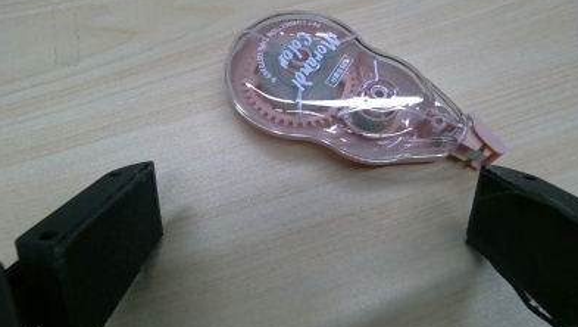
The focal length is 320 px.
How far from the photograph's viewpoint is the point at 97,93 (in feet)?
0.399

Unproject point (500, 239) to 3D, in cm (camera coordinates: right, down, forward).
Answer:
(5.1, 1.8, 7.7)

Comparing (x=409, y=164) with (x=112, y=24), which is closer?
(x=409, y=164)

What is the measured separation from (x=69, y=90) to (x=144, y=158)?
0.150 feet

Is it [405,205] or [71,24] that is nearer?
[405,205]

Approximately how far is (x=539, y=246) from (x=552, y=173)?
0.058m

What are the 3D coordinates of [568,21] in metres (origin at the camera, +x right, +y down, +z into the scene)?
(0.122, -0.062, 0.139)

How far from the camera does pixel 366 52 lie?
0.359 feet

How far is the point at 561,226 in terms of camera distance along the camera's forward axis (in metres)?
0.062

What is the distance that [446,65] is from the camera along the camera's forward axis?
0.422ft

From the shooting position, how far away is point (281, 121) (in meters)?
0.107

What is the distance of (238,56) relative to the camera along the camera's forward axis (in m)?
0.113

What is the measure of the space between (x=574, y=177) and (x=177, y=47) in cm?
15.4

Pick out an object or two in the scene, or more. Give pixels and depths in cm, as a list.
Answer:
- dispenser (344, 93): 10.4 cm

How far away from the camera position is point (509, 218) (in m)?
0.074

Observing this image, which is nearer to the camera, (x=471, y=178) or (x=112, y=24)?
(x=471, y=178)

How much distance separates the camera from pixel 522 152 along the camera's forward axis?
4.42 inches

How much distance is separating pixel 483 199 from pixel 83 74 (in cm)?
14.6
